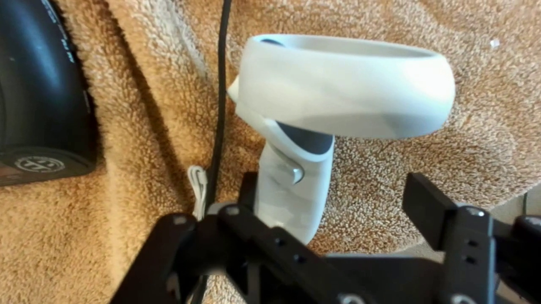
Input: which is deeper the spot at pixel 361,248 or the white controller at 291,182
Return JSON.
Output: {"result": "spot at pixel 361,248"}
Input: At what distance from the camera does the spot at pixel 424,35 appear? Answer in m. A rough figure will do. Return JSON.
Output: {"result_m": 0.19}
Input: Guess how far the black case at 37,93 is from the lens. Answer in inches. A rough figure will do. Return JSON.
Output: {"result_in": 5}
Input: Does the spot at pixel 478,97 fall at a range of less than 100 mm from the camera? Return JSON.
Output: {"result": false}
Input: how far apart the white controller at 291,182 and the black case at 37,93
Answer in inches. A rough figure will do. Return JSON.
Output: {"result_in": 5}
